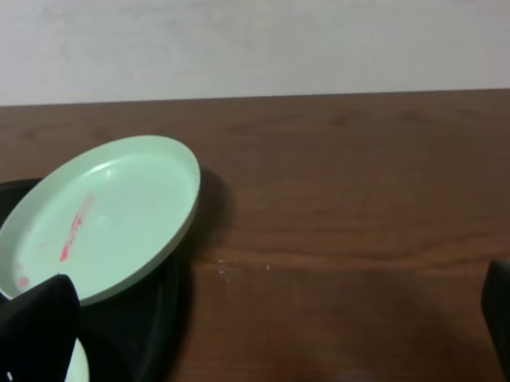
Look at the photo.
With respect to the gripper, is the plate at 96,225 located on the left or on the right? Answer in JSON.
Answer:
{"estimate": "left"}
What's the forward offset of the plate at 96,225 from the fingertips along the tool axis, in centimetres? Answer in JSON.
Answer:
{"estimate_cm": 23.1}
